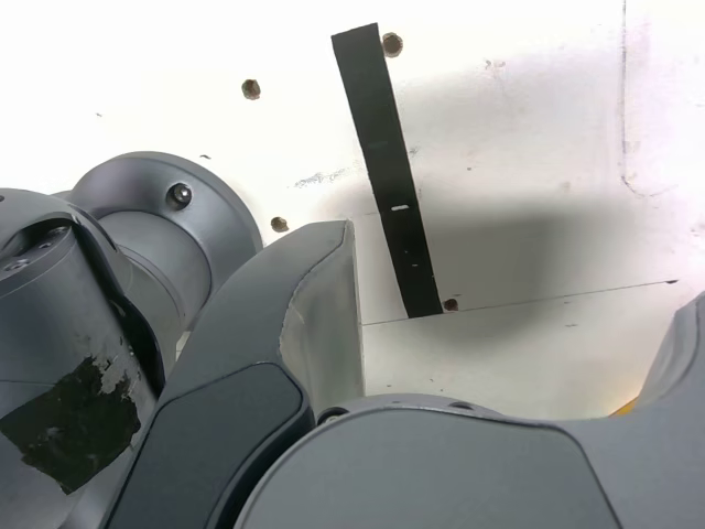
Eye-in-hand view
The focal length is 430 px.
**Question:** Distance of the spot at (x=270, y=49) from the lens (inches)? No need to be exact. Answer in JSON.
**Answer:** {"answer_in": 7}

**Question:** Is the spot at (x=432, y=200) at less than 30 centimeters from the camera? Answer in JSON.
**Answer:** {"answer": true}

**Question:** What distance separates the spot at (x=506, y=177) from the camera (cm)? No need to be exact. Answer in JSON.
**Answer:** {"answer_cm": 20}

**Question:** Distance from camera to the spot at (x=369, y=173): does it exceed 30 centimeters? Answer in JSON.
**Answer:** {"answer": false}

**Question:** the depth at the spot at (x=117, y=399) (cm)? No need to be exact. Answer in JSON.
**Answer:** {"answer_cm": 15}

